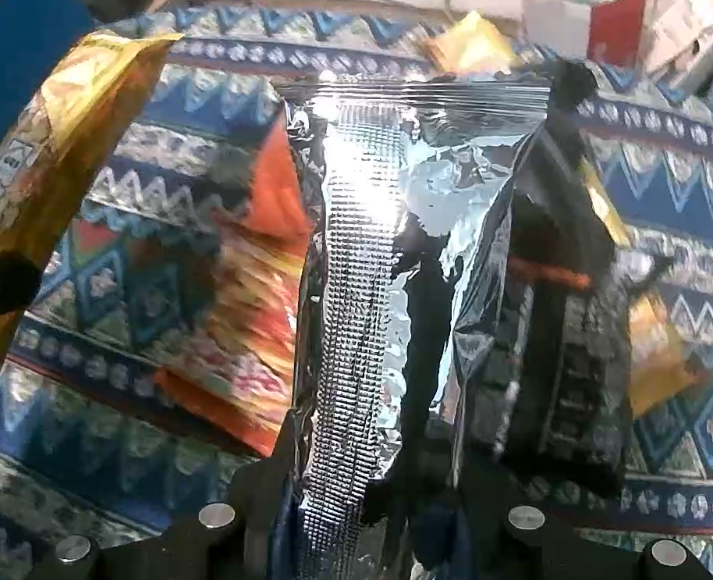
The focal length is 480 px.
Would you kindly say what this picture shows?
It shows a gripper holding a shiny foil packet over a patterned cloth with several colourful packets on it.

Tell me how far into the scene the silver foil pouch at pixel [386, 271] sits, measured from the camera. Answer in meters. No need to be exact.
approximately 0.08m

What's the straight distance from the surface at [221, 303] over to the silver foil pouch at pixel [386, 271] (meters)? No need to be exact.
approximately 0.11m

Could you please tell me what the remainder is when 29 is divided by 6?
Five

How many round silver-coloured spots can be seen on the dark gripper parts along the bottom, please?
Four spots

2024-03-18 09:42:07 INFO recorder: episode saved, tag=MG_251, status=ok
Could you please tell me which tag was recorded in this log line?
The recorded tag is MG_251.

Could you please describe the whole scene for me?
A shiny silver packet is held up close to the camera, above a blue patterned cloth with zigzags and diamonds. Other packets in orange, black and yellow lie on the cloth behind it, and another yellow one is at the left edge. Dark gripper parts with round silver-coloured spots are visible along the bottom.

